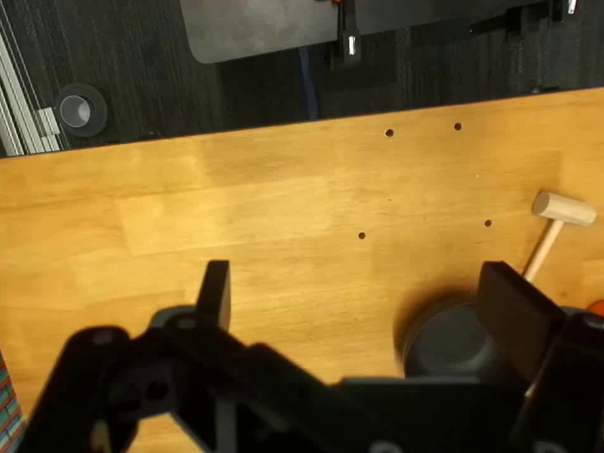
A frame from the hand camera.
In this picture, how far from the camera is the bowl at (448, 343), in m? 0.652 m
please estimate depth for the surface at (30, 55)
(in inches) 50.7 in
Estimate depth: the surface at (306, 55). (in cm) 134.7 cm
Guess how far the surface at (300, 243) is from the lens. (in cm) 59.9 cm
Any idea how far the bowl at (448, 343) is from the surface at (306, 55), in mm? 975 mm
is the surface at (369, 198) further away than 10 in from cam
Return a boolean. True
